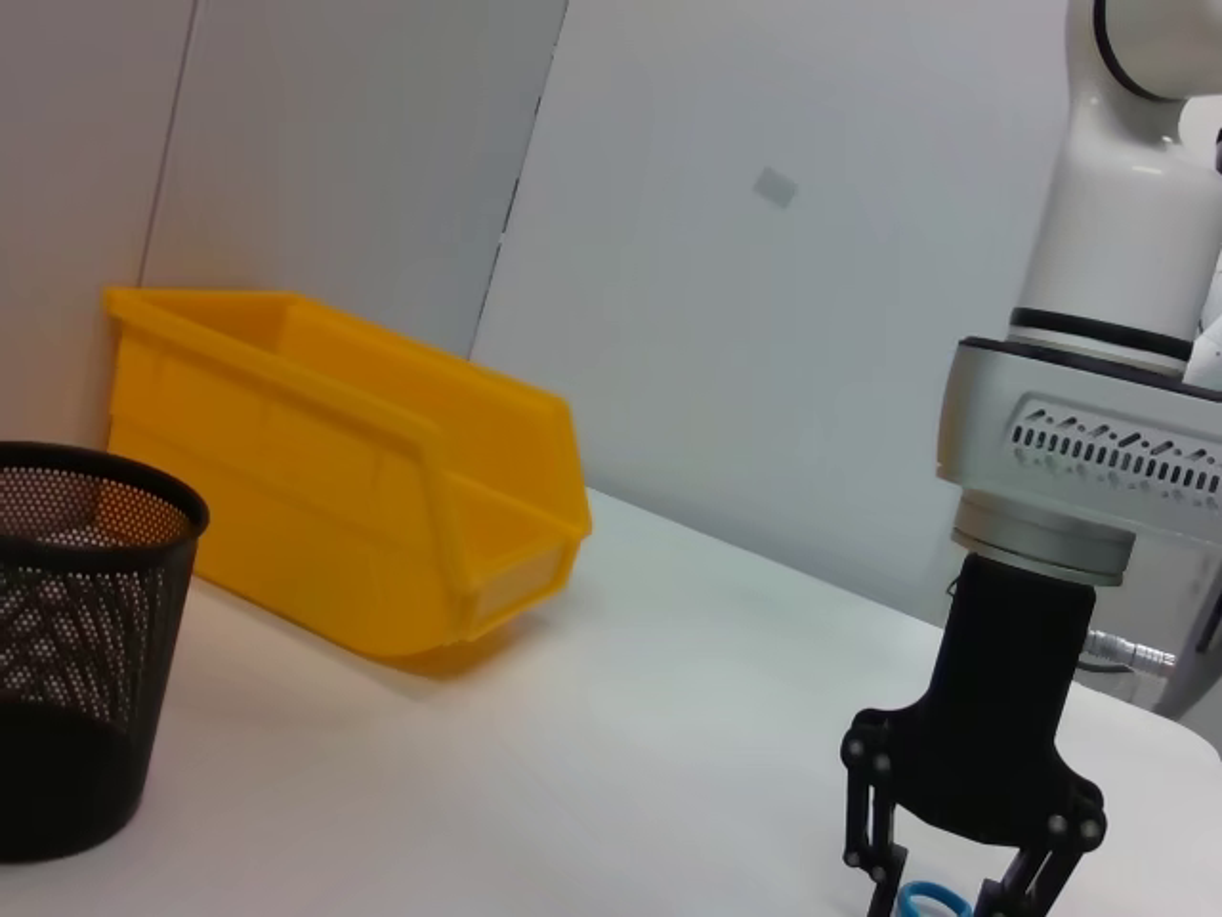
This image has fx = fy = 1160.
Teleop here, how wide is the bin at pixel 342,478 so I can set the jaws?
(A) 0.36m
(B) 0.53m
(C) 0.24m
(C)
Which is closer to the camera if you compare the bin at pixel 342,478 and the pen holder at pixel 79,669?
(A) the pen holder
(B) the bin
(A)
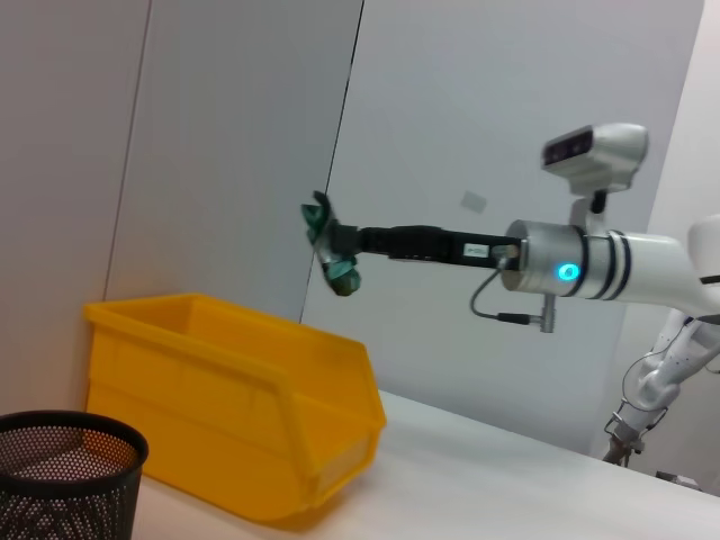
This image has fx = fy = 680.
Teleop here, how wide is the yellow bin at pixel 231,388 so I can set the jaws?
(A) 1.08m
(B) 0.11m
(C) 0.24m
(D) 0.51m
(C)
